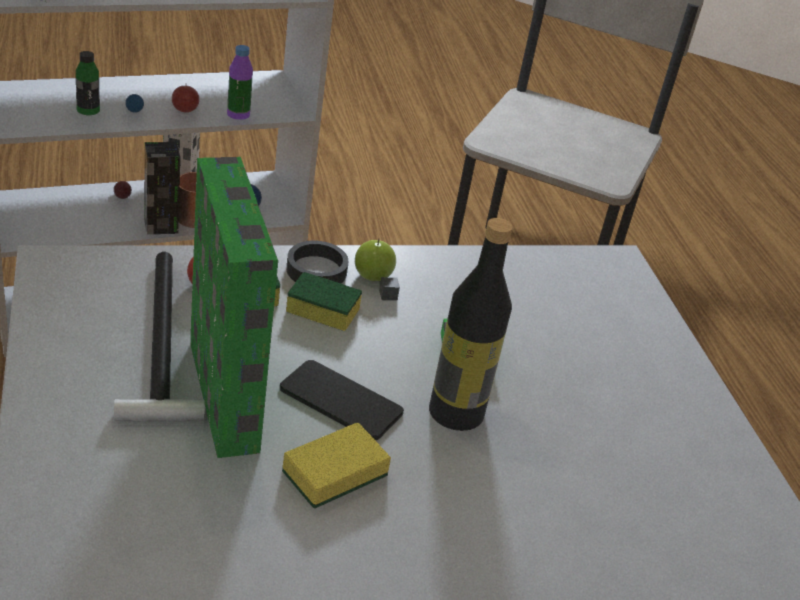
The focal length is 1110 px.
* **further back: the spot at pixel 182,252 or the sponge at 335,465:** the spot at pixel 182,252
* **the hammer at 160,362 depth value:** 1.5m
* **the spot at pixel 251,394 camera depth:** 1.3m
